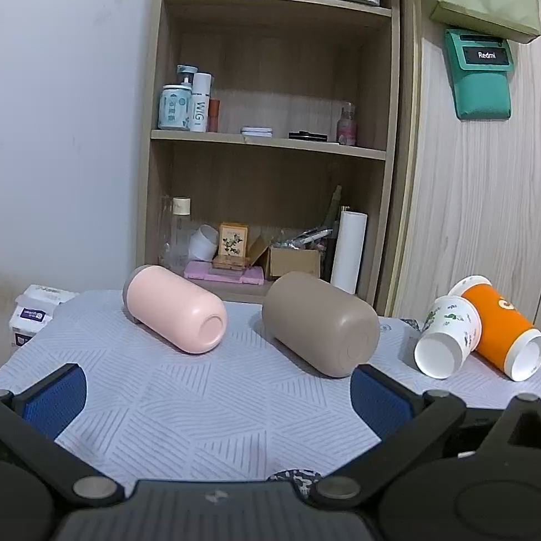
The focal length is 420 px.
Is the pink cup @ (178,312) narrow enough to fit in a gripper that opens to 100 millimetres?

Yes.

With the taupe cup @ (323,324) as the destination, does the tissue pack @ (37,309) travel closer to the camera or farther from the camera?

closer

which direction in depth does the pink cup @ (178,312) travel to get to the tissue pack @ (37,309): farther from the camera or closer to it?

farther

